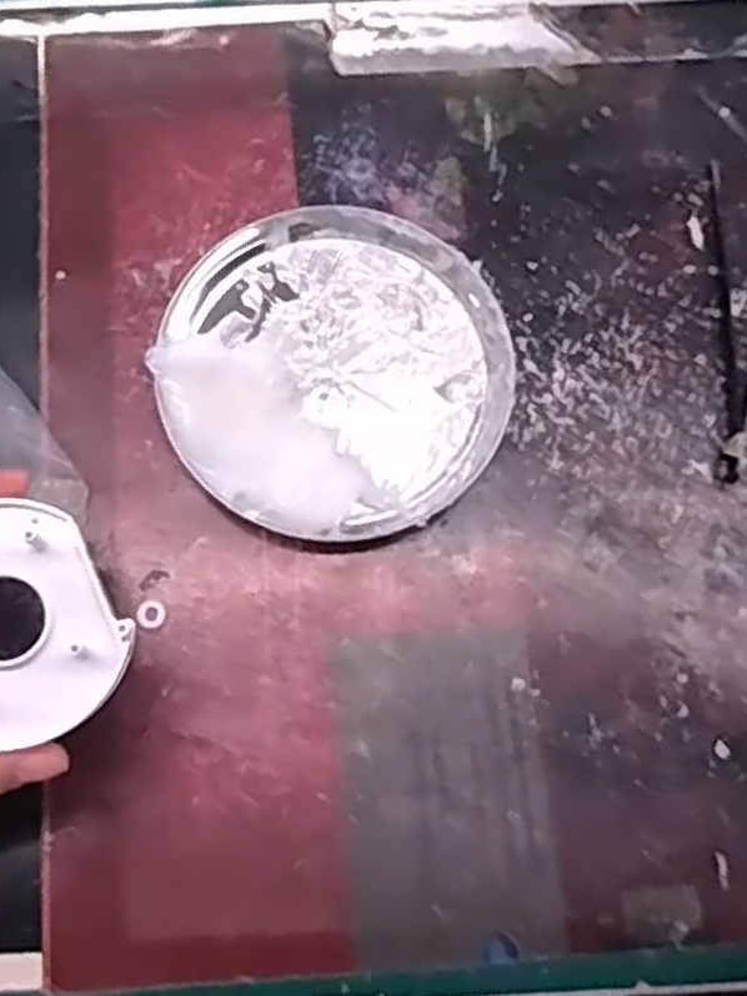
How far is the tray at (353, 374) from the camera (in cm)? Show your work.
Opposite edges: (146, 364), (516, 364)
True size ≈ 13.6 cm
Size in pixels = 516 − 146 = 370 px
Focal length ≈ 920 px
Depth = focal length × true size / size in pixels = 920 × 13.6 / 370 = 33.8 cm
